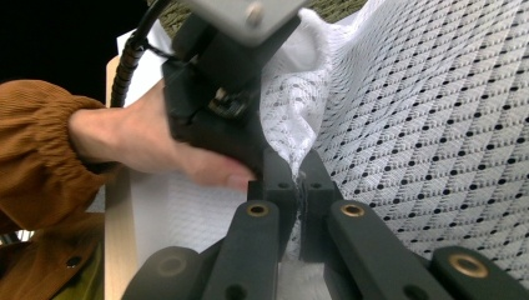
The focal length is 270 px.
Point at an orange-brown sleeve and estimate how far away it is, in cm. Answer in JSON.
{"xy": [50, 185], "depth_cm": 20.4}
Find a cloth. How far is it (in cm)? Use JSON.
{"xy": [396, 90], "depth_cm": 14.1}
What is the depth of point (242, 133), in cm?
13.3
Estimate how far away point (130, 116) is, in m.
0.170
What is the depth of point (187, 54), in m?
0.114
